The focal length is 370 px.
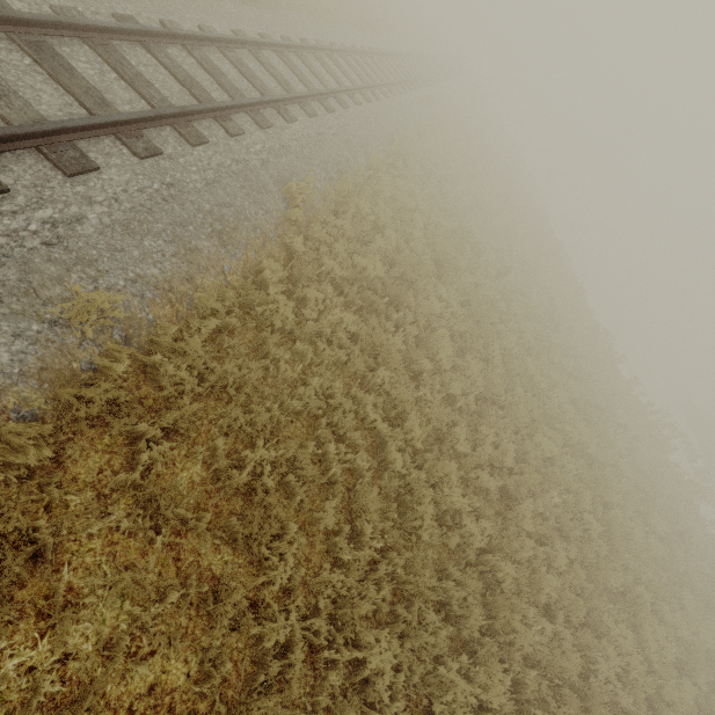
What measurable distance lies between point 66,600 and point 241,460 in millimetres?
1995

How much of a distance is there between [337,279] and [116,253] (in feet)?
12.6

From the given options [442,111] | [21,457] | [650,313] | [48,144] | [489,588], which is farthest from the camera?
[650,313]

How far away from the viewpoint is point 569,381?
13.8 meters

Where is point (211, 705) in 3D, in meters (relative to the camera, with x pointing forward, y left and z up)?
(3.48, 1.35, -3.23)

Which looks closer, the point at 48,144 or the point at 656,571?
the point at 48,144

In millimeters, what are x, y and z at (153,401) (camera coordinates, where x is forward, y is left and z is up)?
(4402, 2396, -519)

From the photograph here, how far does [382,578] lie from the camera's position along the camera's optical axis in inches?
197

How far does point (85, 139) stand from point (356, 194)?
6216mm

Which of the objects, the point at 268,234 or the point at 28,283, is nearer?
the point at 28,283

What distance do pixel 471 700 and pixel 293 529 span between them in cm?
305

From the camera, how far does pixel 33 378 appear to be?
3404 mm

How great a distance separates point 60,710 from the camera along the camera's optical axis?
2.87m

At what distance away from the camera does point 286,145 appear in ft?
26.2

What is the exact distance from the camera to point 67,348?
3.67m

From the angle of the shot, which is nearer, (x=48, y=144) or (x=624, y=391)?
(x=48, y=144)

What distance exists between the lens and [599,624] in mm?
7658

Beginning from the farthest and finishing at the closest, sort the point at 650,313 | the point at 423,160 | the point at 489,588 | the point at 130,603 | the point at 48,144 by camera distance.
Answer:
the point at 650,313 > the point at 423,160 > the point at 489,588 > the point at 48,144 > the point at 130,603

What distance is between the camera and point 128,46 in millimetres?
6033

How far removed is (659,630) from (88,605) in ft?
38.8

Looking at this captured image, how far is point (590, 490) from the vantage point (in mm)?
10343
